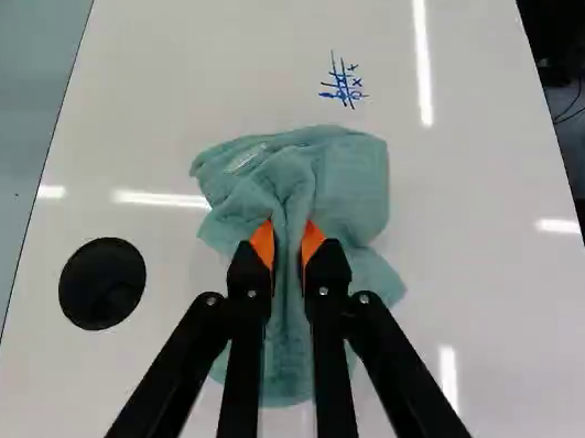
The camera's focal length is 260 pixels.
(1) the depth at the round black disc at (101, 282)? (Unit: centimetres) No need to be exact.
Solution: 27 cm
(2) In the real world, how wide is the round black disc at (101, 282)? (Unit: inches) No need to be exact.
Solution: 4 in
